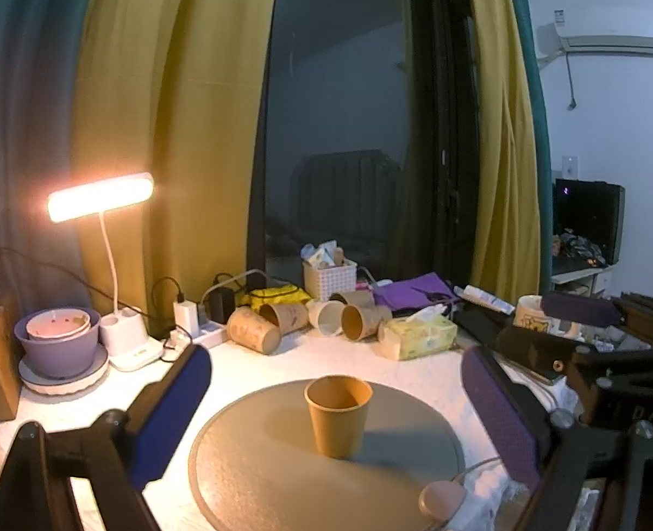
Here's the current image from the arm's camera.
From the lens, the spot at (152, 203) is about 21.2 inches away.
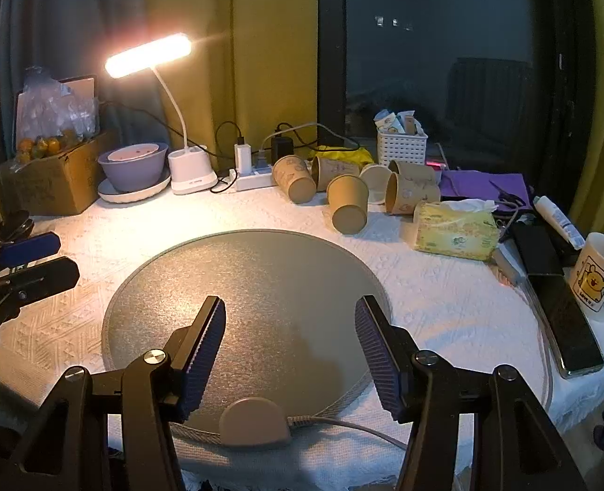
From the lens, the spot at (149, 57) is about 13.8 inches away.
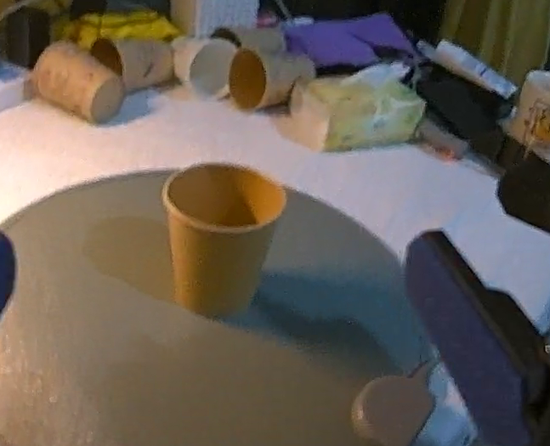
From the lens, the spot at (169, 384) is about 11.0 inches away.
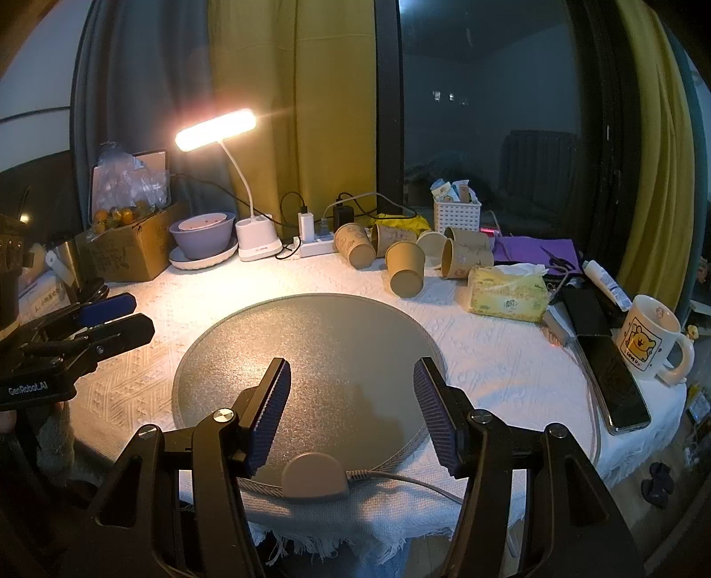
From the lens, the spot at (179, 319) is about 14.5 inches away.
